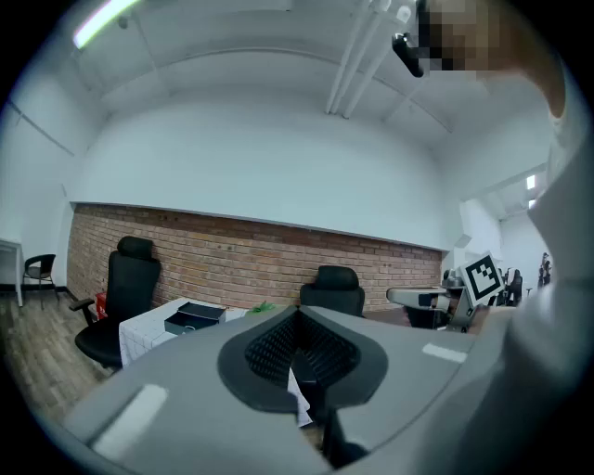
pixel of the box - x=196, y=318
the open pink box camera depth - not visible
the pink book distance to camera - not in this picture
